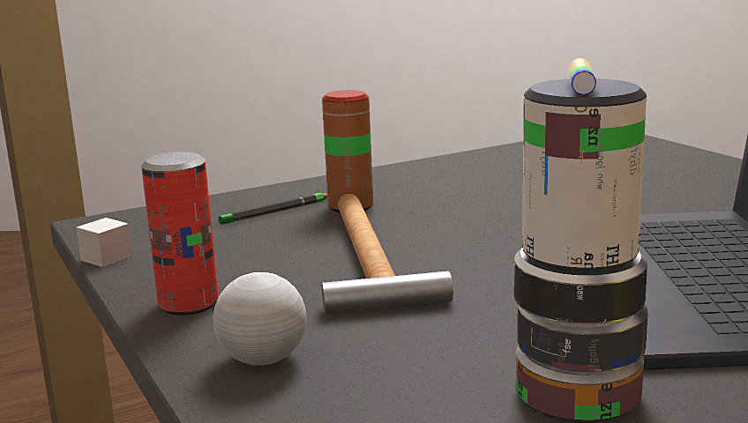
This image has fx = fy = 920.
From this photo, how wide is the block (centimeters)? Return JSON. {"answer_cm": 5.0}
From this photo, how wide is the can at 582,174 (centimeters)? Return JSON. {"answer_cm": 7.1}
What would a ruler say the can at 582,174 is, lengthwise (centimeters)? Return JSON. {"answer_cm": 10.9}
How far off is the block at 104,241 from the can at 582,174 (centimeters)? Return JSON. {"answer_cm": 53.5}
